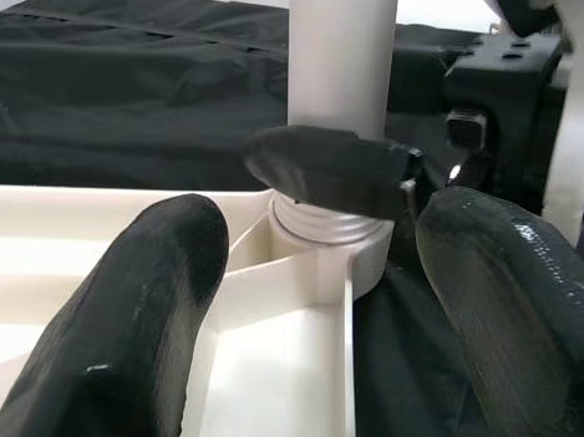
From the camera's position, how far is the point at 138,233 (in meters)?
0.078

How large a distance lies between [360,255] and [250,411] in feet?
0.230

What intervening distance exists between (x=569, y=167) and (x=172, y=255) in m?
0.108

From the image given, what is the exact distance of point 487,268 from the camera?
0.241 ft

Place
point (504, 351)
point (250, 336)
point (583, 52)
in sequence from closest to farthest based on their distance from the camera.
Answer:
point (504, 351) → point (583, 52) → point (250, 336)

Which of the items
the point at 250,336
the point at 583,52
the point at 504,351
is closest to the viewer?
the point at 504,351

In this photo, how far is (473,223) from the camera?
0.259 feet

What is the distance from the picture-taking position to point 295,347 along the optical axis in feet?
0.627

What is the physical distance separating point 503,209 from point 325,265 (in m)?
0.123

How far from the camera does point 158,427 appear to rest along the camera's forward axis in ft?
0.209

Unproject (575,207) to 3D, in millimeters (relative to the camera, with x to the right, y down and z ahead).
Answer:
(75, -3, 135)

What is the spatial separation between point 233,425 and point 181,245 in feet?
0.364

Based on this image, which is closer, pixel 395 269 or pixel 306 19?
pixel 306 19

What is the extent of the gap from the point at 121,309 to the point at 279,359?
0.134 meters

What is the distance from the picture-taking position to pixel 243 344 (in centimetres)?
19.3

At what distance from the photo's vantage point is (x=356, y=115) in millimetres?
171

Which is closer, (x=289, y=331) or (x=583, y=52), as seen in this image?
(x=583, y=52)

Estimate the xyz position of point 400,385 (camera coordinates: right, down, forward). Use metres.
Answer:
(0.040, 0.061, 0.192)

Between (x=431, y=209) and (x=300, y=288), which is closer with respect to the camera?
(x=431, y=209)

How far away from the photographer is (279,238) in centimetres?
20.5

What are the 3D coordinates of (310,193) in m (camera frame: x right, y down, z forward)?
(0.006, -0.008, 0.164)

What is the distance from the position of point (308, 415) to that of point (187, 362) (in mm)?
102

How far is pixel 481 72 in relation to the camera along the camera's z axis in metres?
0.145
